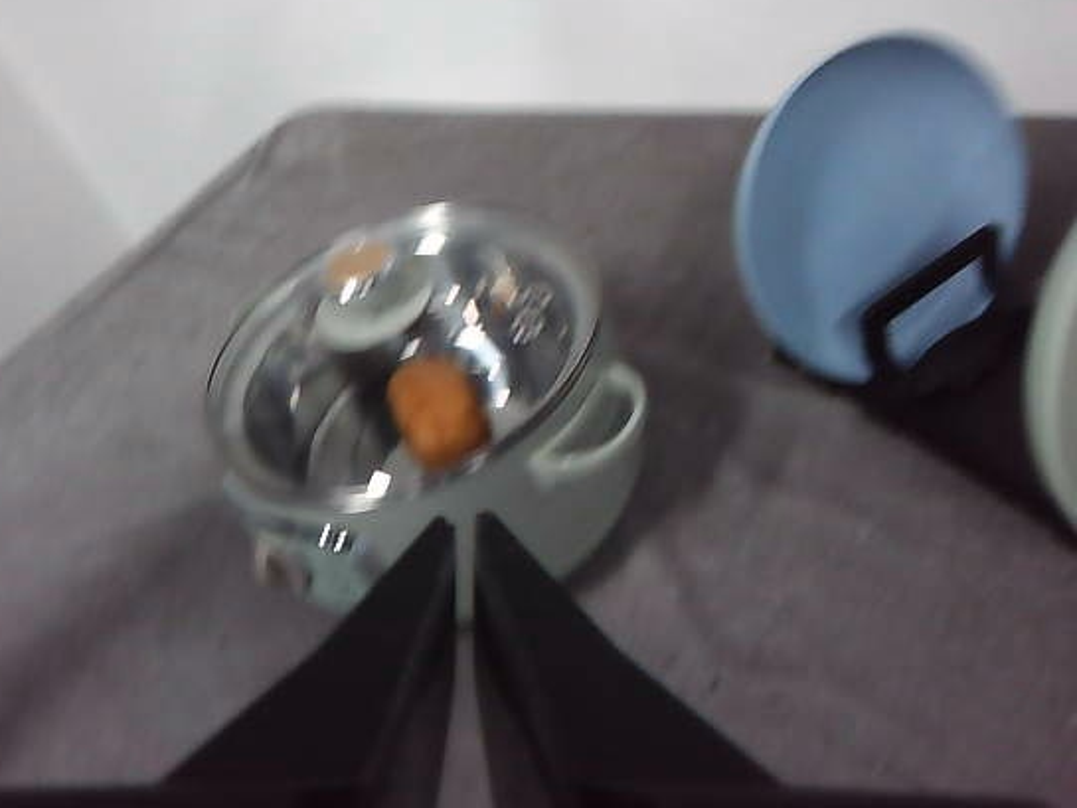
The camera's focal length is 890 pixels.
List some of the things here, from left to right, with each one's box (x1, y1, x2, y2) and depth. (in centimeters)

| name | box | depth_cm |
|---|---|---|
| metal pot | [207, 203, 646, 620] | 44.6 |
| blue plate | [735, 36, 1028, 383] | 53.2 |

